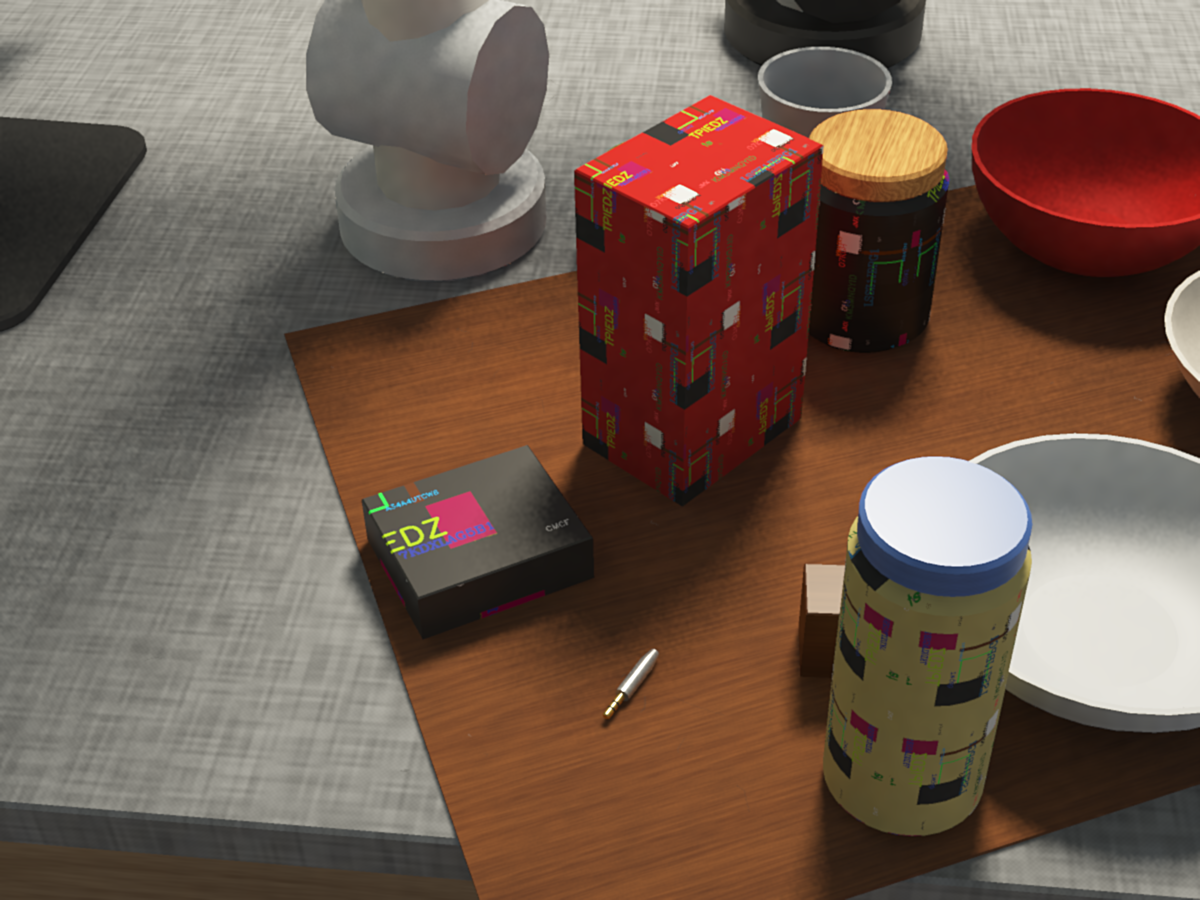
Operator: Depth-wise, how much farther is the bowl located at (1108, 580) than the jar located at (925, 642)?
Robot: Something like 18.0 centimetres.
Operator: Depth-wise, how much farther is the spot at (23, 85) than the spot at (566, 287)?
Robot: Something like 19.6 centimetres.
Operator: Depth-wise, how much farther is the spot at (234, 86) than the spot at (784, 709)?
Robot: Something like 42.9 centimetres.
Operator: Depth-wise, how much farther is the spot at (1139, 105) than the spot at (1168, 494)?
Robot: Something like 21.7 centimetres.
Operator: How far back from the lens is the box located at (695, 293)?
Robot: About 73.1 centimetres from the camera.
